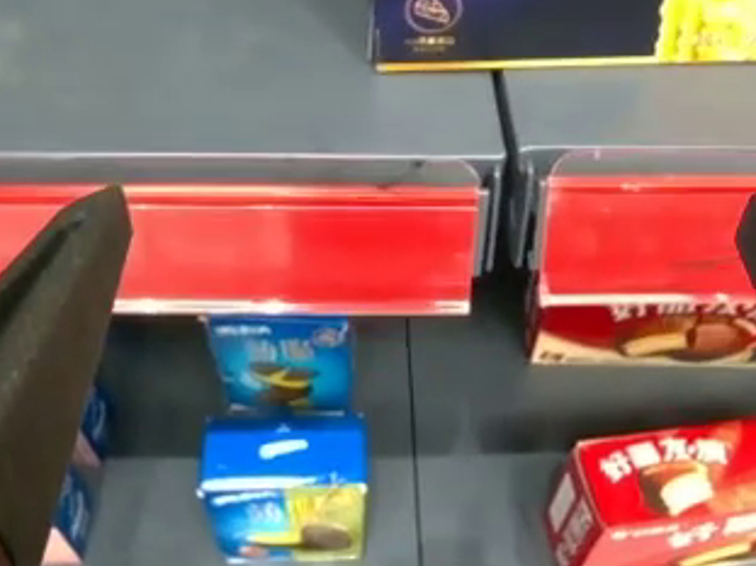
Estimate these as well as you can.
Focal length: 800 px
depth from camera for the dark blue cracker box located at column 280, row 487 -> About 45.4 centimeters
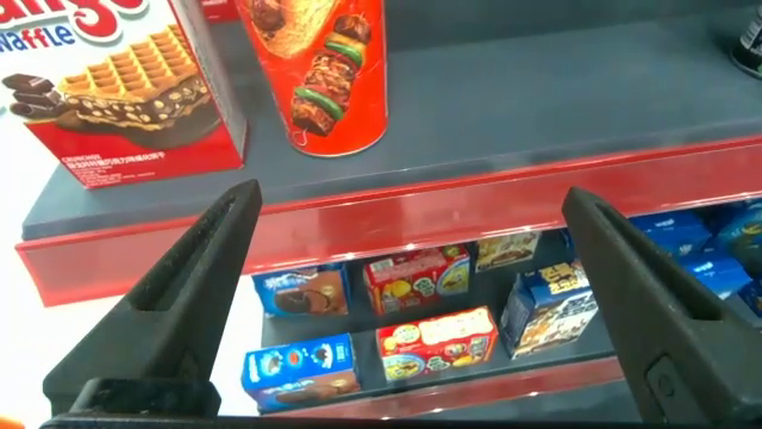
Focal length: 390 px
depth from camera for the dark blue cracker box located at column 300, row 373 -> About 46.3 centimeters
